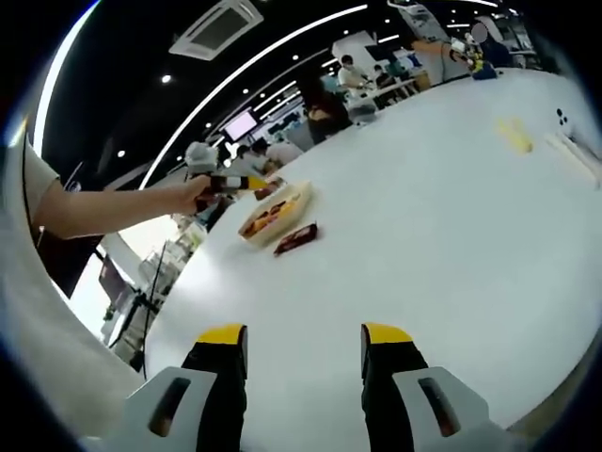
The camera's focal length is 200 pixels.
| the red bar at <295, 237> depth | 32.1 cm |
| excess range of pixel <161, 237> relative to pixel <450, 171> | 374.7 cm |
| deeper of pixel <389, 242> and pixel <246, 302> | pixel <246, 302> |
| pixel <452, 354> depth | 8.6 cm |
| depth to pixel <192, 117> | 312.9 cm |
| distance camera to pixel <149, 304> | 72.4 cm |
